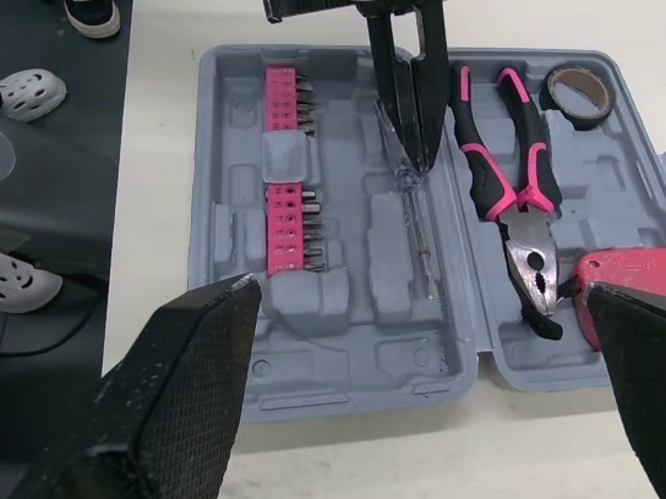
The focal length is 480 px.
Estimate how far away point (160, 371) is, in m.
0.062
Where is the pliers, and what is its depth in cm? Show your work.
Location: (524, 213)
Endpoints: (477, 210), (559, 189)
Apparent span = sqrt((559 - 477)^2 + (210 - 189)^2) = 85 px
Physical span ≈ 4.6 cm
Depth = focal length * physical span / apparent span = 480 * 4.6 / 85 = 26.0 cm
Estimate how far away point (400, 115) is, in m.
0.215
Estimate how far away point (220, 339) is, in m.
0.078
